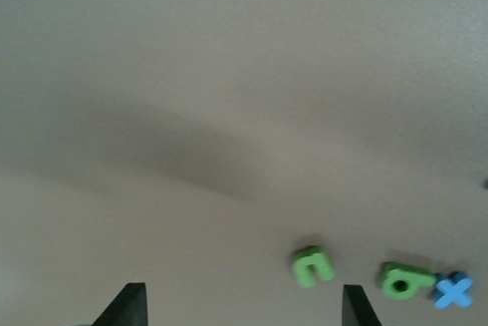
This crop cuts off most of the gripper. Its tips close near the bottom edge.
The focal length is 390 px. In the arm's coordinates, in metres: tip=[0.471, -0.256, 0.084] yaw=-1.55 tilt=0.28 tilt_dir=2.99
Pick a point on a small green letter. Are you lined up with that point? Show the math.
Small green letter: pixel (310, 260)
Going straight down, the gripper lands at: (258, 208)
Offset right in the picture: about 0.033 m
Offset up in the picture: about -0.036 m
Picture right, in the arm's axes = (cos(yaw), sin(yaw)) = (cos(-1.55), sin(-1.55)) = (0.021, -1.000)
Picture up, in the arm's axes = (-sin(yaw), cos(yaw)) = (1.000, 0.021)
Move = offset right * picture right + offset up * picture up = 0.033 * (0.021, -1.000) + (-0.036) * (1.000, 0.021) = (-0.035, -0.034) m
Target = tip + move = (0.471, -0.256) + (-0.035, -0.034) = (0.436, -0.290) m
Length of the move = sqrt((-0.035)^2 + (-0.034)^2) = 0.049 m
Lined up (within 0.02 m)? 0.049 >= 0.02, so no
